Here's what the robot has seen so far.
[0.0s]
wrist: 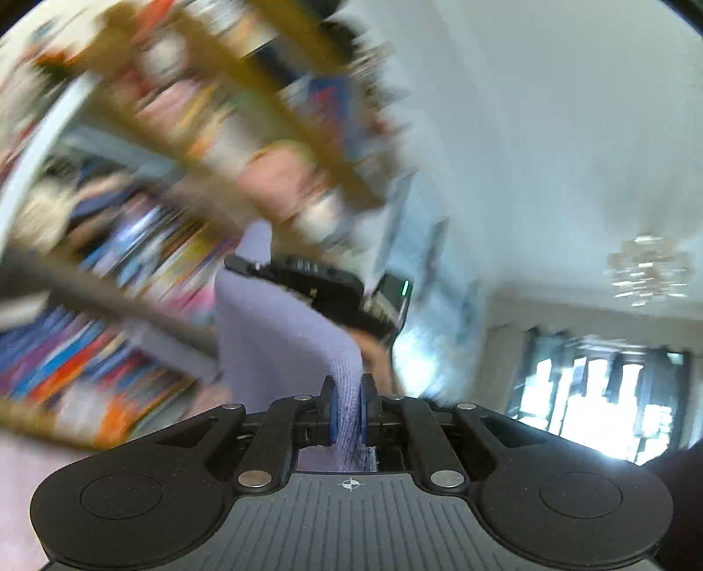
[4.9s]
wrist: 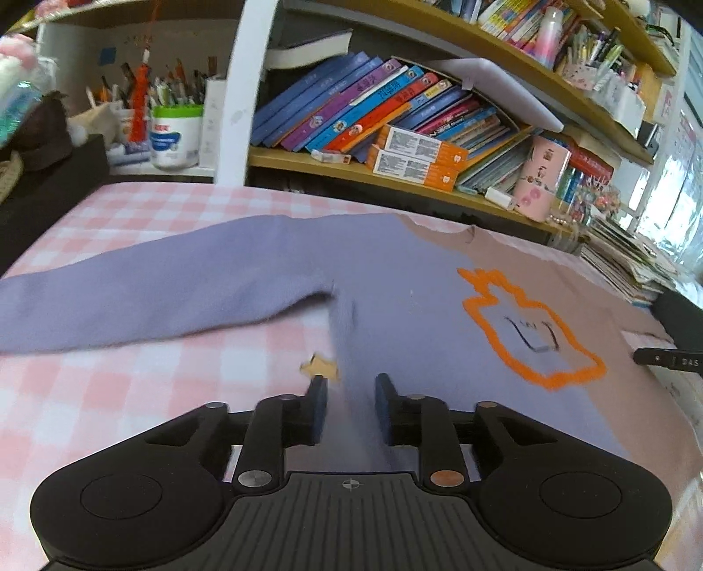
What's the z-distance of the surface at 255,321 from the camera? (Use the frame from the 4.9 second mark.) I'd estimate 8.4 inches.
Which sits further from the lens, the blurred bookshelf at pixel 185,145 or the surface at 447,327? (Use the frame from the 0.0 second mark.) The surface at 447,327.
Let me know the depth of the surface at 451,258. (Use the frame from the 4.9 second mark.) Around 14.1 inches.
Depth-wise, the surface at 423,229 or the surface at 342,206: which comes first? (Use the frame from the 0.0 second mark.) The surface at 342,206, it seems.
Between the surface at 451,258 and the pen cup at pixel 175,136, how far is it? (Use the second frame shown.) 17.0 inches
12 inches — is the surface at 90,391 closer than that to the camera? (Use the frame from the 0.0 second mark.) No.
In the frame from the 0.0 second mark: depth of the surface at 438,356 The camera is 95.7 inches from the surface at 438,356.
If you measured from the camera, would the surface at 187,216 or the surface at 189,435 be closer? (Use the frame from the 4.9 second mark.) The surface at 189,435 is nearer the lens.
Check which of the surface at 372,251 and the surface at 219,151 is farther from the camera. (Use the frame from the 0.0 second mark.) The surface at 372,251 is further away.
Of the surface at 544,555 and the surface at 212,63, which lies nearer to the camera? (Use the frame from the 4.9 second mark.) The surface at 544,555 is nearer the lens.
